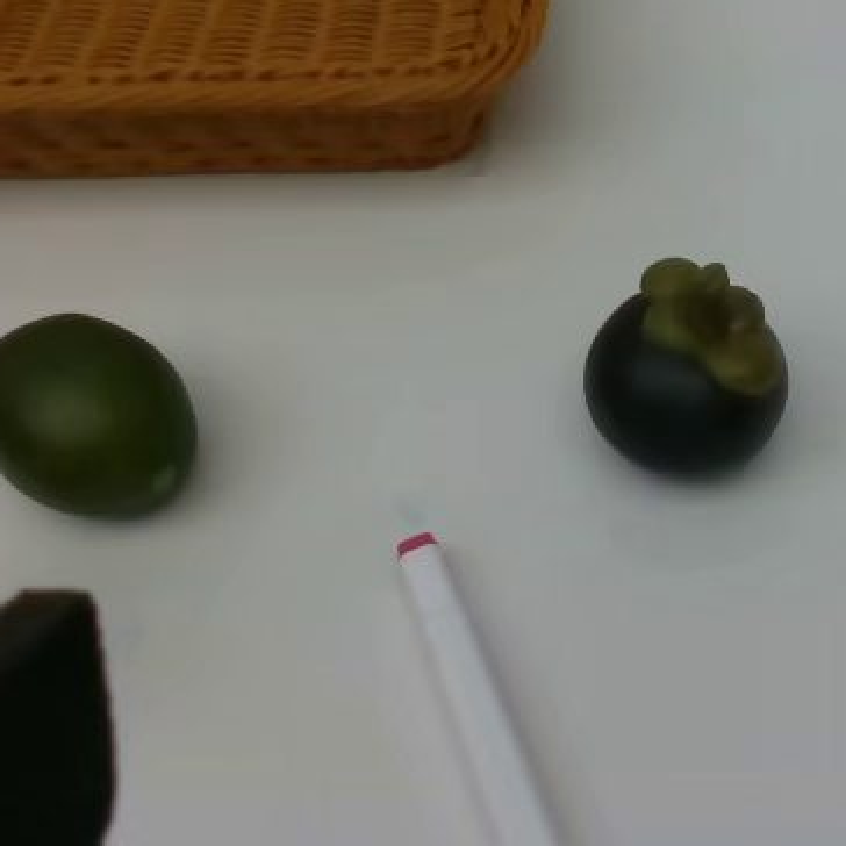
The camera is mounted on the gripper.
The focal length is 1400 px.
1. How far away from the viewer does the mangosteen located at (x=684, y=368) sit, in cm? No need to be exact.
40 centimeters
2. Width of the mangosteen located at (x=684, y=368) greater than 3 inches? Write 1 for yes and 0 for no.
0
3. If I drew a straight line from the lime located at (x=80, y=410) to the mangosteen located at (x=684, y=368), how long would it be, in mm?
175 millimeters
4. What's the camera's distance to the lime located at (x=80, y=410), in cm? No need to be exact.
41 centimeters
